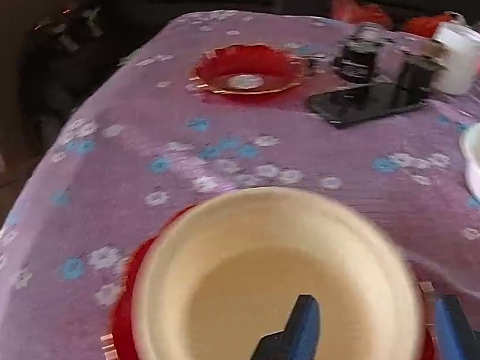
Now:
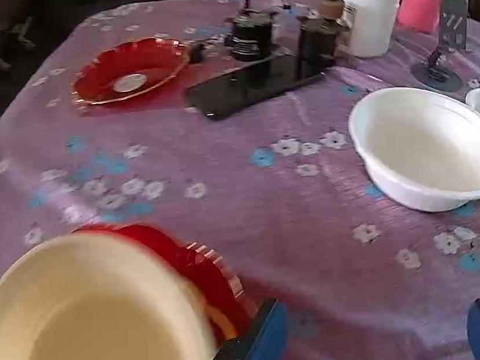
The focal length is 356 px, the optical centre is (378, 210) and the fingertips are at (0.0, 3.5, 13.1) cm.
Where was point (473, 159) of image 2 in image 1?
out of view
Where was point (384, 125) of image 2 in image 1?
out of view
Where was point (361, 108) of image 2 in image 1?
[469, 136]
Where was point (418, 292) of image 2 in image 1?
out of view
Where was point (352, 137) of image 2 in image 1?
[466, 156]
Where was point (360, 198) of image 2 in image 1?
[464, 207]
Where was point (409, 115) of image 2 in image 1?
out of view
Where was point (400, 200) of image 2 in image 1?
out of view
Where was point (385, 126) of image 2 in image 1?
out of view
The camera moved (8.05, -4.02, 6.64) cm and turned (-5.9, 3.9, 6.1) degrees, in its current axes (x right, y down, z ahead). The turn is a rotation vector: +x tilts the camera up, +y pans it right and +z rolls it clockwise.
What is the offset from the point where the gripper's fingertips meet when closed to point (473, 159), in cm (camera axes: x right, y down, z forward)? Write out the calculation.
Same point in image 1: out of view, so can't triangulate
Depth ≈ 34.6 cm
Right of the camera ≈ 9.6 cm
Down from the camera ≈ -5.2 cm
Offset = (right, down, depth) - fingertips = (9.6, -5.2, 34.6) - (0.0, 3.5, 13.1) = (9.6, -8.7, 21.5) cm
Between the fingers? no
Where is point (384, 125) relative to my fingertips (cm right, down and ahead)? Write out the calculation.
Same point in image 1: out of view, so can't triangulate
Depth ≈ 34.1 cm
Right of the camera ≈ 0.6 cm
Down from the camera ≈ -8.3 cm
Offset = (right, down, depth) - fingertips = (0.6, -8.3, 34.1) - (0.0, 3.5, 13.1) = (0.6, -11.8, 21.0) cm
Between the fingers? no
